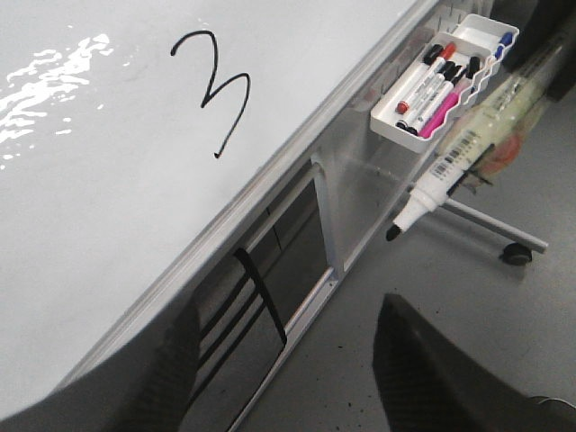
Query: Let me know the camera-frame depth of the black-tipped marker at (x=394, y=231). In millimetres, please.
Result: 190mm
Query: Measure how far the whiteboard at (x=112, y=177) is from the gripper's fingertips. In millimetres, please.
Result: 217mm
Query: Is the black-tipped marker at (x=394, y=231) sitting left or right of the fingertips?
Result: right
